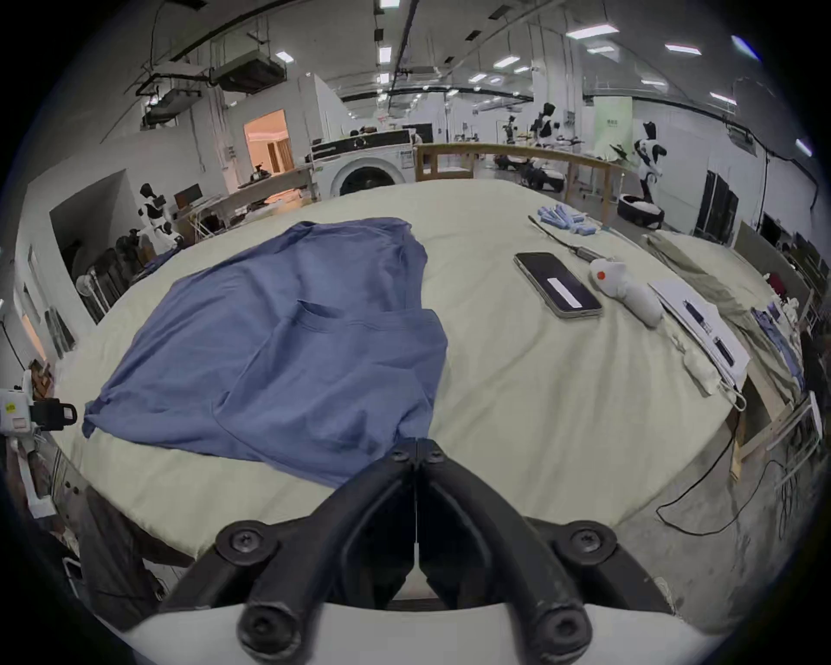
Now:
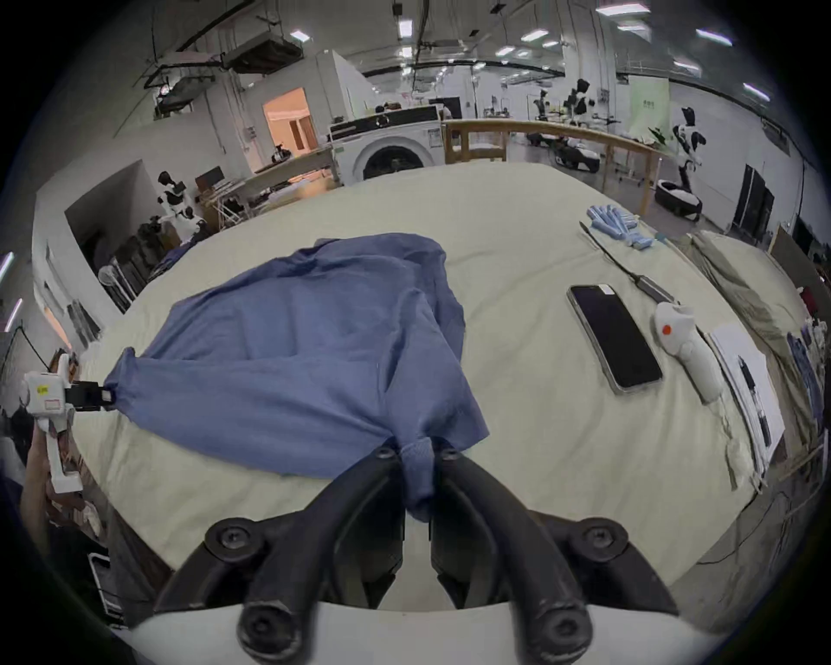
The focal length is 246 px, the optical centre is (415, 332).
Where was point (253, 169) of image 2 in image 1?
[231, 189]
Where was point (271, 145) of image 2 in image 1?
[249, 165]
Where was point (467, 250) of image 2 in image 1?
[432, 237]
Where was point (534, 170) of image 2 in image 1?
[494, 182]
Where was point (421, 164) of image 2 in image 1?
[393, 182]
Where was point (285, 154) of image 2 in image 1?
[264, 174]
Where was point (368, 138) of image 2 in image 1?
[346, 158]
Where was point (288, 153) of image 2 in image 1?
[267, 173]
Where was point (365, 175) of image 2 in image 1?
[341, 192]
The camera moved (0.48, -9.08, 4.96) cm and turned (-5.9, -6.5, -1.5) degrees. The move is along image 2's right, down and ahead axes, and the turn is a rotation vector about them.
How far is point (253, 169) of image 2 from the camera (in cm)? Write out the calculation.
Match in image 1: (231, 189)
Lens distortion: too large to triangulate
Depth ≈ 401.7 cm
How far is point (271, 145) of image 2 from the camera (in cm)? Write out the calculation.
Match in image 1: (249, 165)
Lens distortion: too large to triangulate
Depth ≈ 409.3 cm
